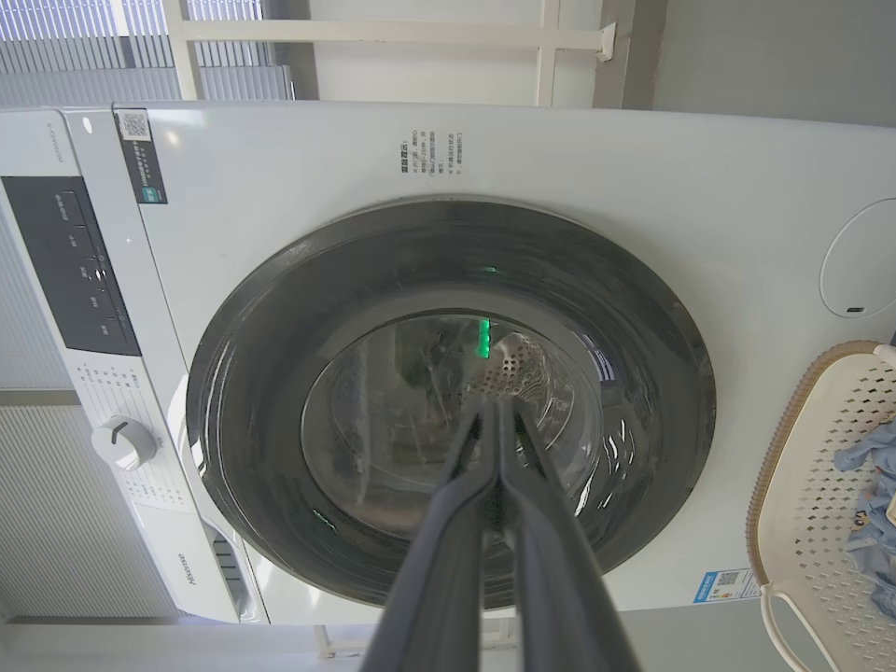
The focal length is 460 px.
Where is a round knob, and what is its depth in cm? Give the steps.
Position in the image: (121, 440)
Opposite edges: (103, 422), (143, 462)
Apparent span = √((143 − 103)² + (462 − 422)²) = 57 px
Actual span ≈ 5.0 cm
Distance from the camera = focal length × actual span / apparent span = 460 × 5.0 / 57 = 40.4 cm
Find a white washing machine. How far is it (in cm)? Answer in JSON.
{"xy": [320, 267], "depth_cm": 32.2}
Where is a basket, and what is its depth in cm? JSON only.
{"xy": [868, 379], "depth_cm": 38.1}
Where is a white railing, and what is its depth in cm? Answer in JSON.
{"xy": [548, 38], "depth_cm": 96.1}
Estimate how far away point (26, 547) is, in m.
1.666
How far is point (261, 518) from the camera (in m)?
0.430
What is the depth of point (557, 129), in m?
0.315
